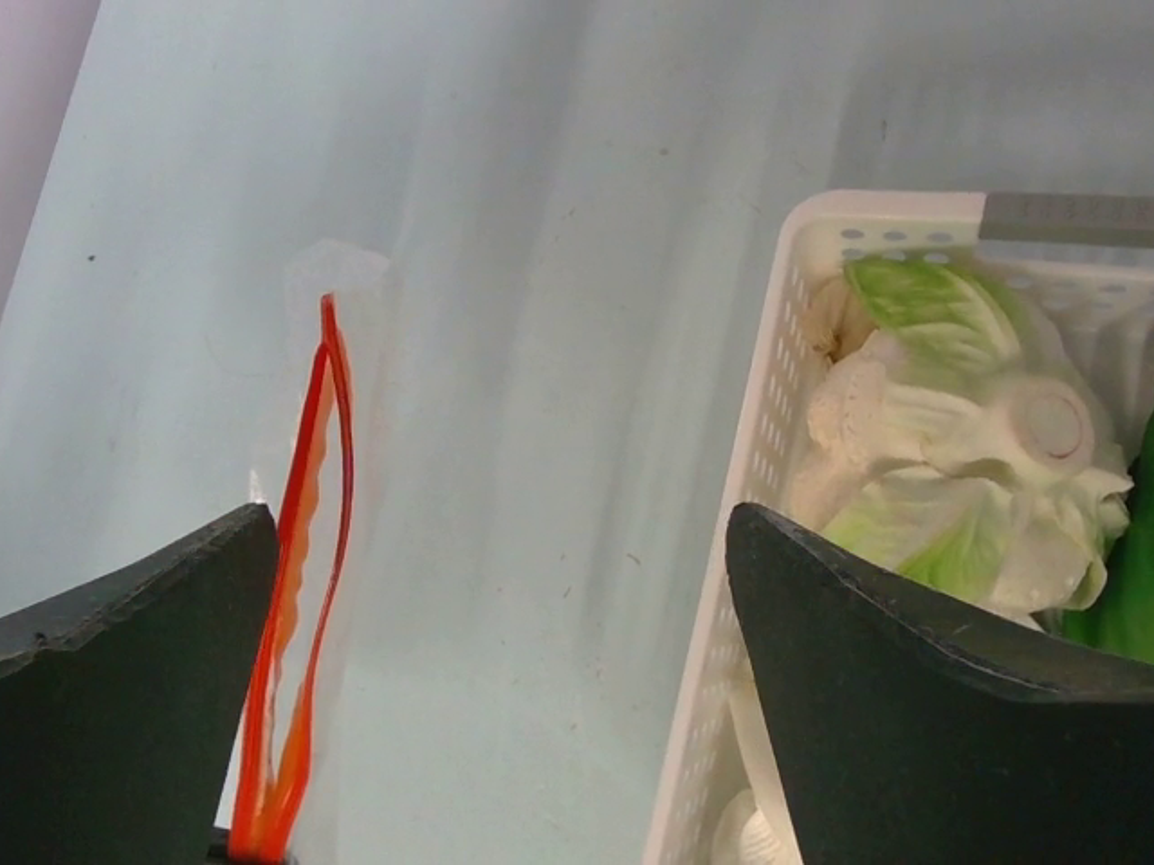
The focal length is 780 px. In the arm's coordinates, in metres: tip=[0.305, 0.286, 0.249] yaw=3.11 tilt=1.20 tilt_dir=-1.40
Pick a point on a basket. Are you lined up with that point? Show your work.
Basket: at (1151, 316)
Going straight down, the gripper lands at: (735, 596)
Offset right in the picture ≈ 0.165 m
Offset up in the picture ≈ 0.098 m
Picture right, in the arm's axes = (cos(yaw), sin(yaw)) = (cos(3.11), sin(3.11)) = (-1.000, 0.032)
Picture up, in the arm's axes = (-sin(yaw), cos(yaw)) = (-0.032, -1.000)
Move = offset right × picture right + offset up × picture up = 0.165 × (-1.000, 0.032) + 0.098 × (-0.032, -1.000) = (-0.168, -0.093) m
Goal = tip + move = (0.305, 0.286) + (-0.168, -0.093) = (0.137, 0.193) m
Length of the move = √((-0.168)² + (-0.093)²) = 0.192 m
Lined up (within 0.02 m)? 0.192 ≥ 0.02, so no
